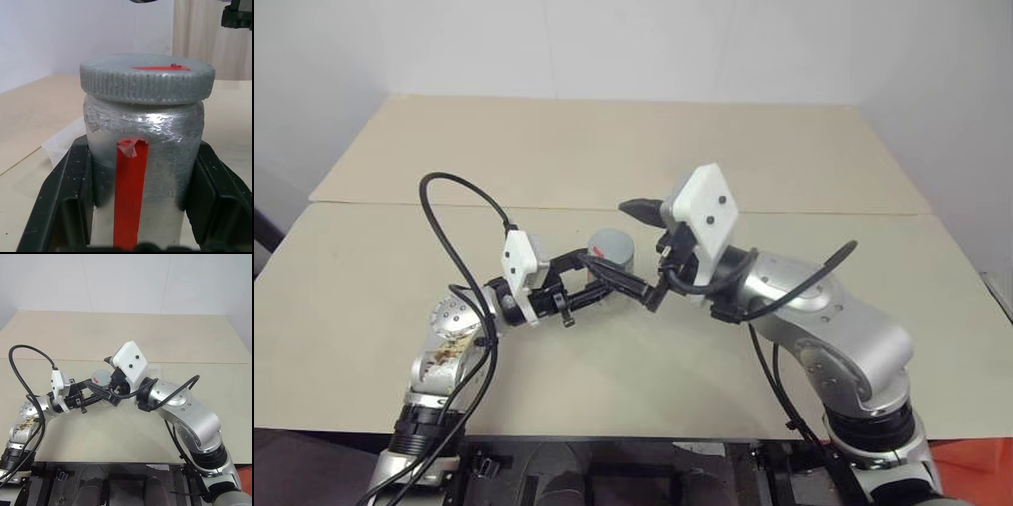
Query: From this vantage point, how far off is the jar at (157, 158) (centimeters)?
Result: 6.3 cm
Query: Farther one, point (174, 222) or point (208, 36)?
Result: Point (208, 36)
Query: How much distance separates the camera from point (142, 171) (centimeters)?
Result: 6.3 cm
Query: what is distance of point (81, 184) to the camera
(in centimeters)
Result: 6.1 cm
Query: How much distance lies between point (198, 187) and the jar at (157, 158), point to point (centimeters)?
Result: 2.0 cm
